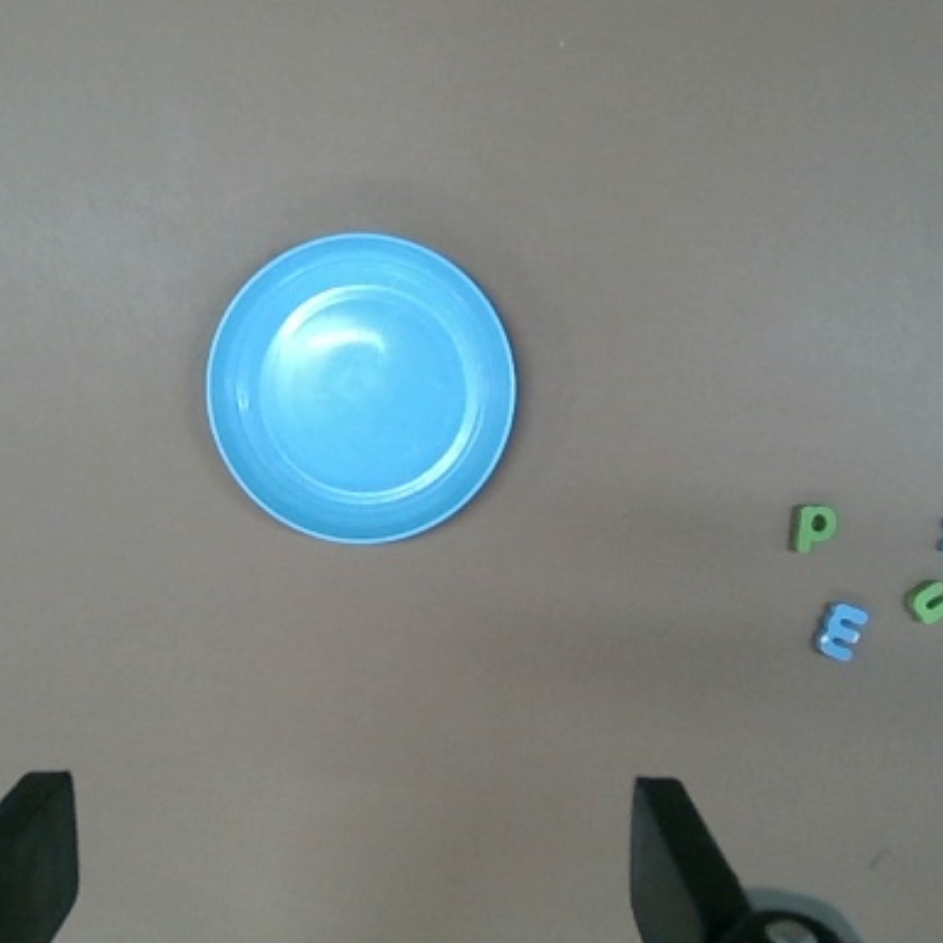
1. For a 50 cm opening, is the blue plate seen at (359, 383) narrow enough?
yep
